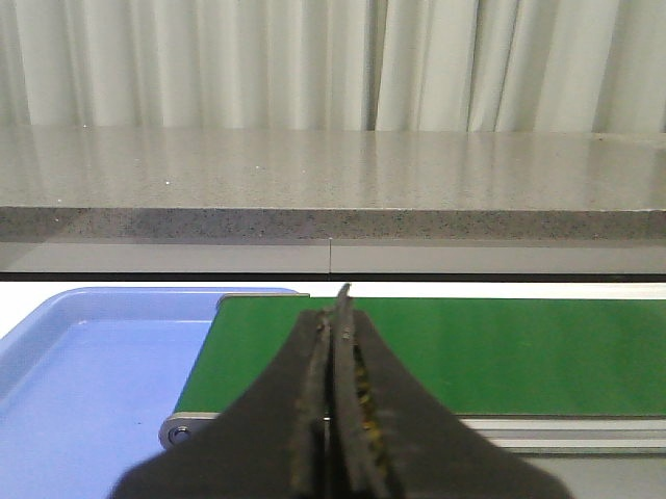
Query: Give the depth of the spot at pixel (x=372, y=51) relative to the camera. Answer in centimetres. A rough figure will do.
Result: 110 cm
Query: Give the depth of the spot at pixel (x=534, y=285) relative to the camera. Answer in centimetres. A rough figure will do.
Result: 62 cm
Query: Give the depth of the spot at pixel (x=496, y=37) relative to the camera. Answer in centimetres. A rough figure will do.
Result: 108 cm
